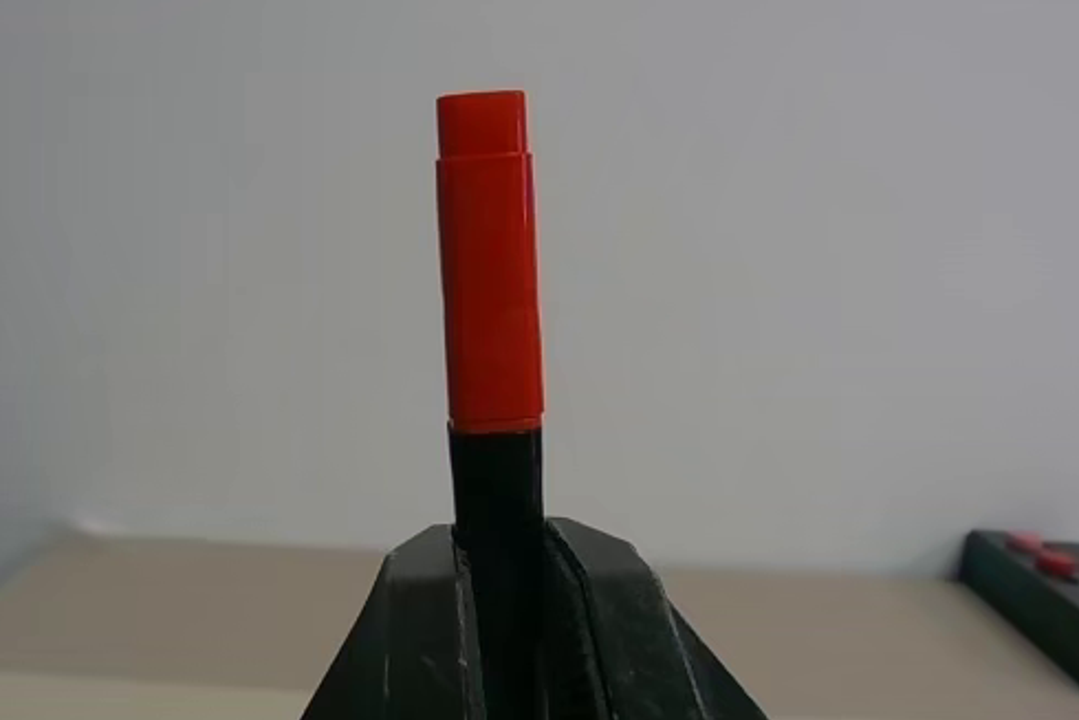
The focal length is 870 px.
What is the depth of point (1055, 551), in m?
0.572
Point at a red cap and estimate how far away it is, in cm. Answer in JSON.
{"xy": [489, 263], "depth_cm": 9.2}
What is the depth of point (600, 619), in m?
0.074
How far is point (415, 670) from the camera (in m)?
0.070
